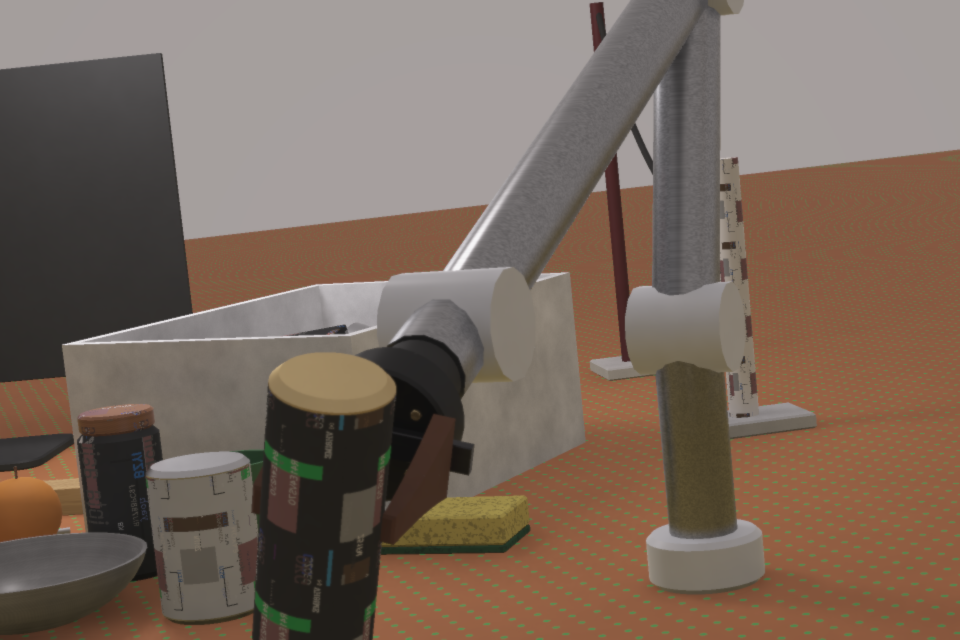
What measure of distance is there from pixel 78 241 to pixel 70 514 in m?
0.418

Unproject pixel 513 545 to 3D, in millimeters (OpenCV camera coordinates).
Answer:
(26, 175, 1423)

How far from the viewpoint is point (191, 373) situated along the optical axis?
5.035ft

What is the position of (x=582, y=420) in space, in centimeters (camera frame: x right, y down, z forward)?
(10.1, 9.9, 181.4)

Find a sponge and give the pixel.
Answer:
[466,527]

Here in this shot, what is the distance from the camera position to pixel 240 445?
1521 mm

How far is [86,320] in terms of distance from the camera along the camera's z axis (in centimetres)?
203.7

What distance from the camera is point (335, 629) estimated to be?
0.780 metres

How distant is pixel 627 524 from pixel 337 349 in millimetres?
269

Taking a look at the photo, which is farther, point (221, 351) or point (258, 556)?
point (221, 351)

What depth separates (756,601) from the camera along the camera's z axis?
3.953 ft

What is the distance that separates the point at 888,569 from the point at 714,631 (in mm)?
168

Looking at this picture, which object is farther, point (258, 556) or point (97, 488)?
point (97, 488)

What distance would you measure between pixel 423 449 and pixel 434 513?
24.20 inches

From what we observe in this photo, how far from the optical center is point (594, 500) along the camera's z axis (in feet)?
5.096

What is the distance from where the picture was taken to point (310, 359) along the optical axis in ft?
2.529

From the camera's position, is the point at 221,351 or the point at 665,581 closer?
the point at 665,581

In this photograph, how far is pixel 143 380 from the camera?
61.45 inches
